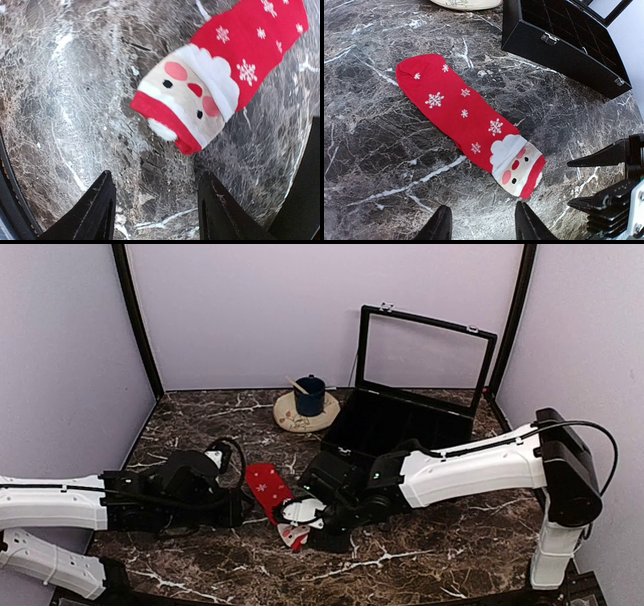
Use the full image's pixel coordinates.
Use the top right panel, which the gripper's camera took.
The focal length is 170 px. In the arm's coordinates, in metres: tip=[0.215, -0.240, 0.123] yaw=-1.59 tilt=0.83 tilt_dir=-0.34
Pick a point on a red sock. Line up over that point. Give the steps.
Red sock: at (464, 120)
Going straight down, the gripper lands at: (451, 196)
Gap right in the image: about 0.013 m
Gap up in the image: about 0.097 m
Image right, in the arm's axes = (cos(yaw), sin(yaw)) = (cos(-1.59), sin(-1.59)) = (-0.019, -1.000)
Image up, in the arm's axes = (-sin(yaw), cos(yaw)) = (1.000, -0.019)
Move = gap right * image right + gap up * image up = 0.013 * (-0.019, -1.000) + 0.097 * (1.000, -0.019) = (0.097, -0.015) m
Target = tip + move = (0.215, -0.240) + (0.097, -0.015) = (0.312, -0.255) m
Length of the move = sqrt(0.097^2 + (-0.015)^2) = 0.098 m
Lined up before moving (within 0.02 m)? 0.098 >= 0.02, so no
